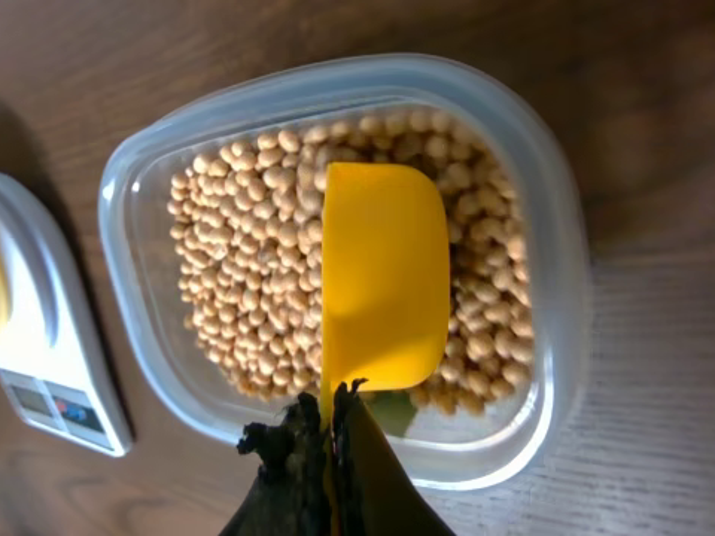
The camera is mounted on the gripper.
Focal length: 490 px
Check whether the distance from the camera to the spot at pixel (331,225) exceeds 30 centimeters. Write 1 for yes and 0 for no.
0
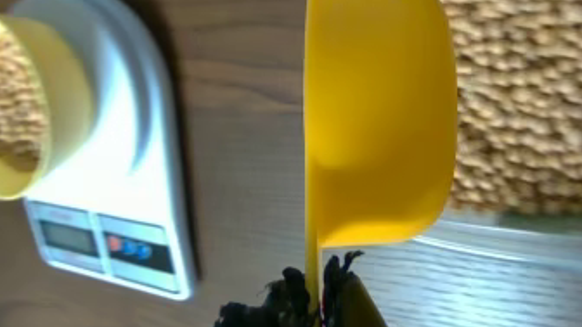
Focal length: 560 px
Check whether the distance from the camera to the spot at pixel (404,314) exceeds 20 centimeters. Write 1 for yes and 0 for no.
1
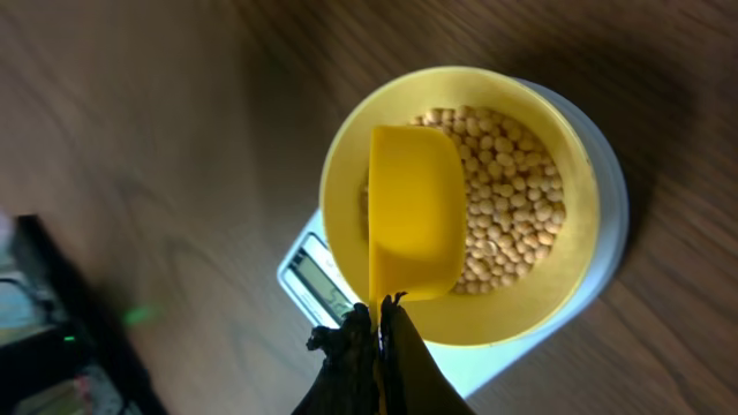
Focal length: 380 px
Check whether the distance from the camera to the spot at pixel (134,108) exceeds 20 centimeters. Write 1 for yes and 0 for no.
1
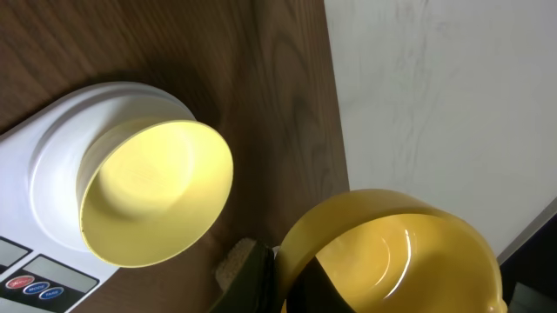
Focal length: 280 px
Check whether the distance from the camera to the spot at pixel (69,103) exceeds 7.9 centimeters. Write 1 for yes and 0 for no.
1
